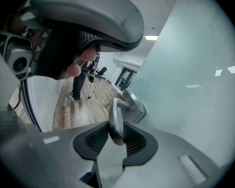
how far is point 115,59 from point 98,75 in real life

about 5.1 feet

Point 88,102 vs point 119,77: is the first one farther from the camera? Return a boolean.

false

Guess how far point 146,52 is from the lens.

about 8.5 feet

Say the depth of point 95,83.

about 8.1 feet

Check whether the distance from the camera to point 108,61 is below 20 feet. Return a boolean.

true

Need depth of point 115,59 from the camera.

about 11.7 feet

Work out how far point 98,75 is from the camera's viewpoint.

about 10.6 feet

